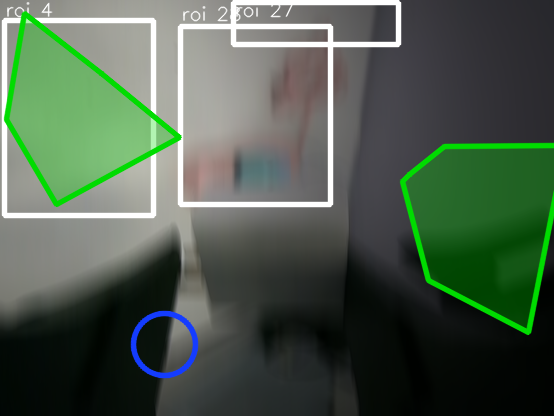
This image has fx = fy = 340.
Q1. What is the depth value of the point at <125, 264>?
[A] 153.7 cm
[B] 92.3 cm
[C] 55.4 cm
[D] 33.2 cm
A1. D

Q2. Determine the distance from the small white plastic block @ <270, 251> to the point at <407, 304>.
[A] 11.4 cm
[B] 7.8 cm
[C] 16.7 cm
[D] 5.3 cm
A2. D

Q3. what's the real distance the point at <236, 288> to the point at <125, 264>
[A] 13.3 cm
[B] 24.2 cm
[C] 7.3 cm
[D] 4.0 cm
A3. B

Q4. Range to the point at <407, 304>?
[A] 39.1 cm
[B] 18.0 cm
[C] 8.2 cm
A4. C

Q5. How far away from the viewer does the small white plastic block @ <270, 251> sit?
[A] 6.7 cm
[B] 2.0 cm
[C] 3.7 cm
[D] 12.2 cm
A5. D

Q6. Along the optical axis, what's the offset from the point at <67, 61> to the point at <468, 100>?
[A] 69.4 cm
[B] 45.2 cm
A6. B

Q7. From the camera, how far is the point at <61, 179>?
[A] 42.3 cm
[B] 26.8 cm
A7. B

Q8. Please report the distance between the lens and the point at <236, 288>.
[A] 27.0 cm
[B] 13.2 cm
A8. B

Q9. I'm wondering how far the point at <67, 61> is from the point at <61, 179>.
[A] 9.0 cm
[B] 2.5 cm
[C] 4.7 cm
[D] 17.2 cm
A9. A

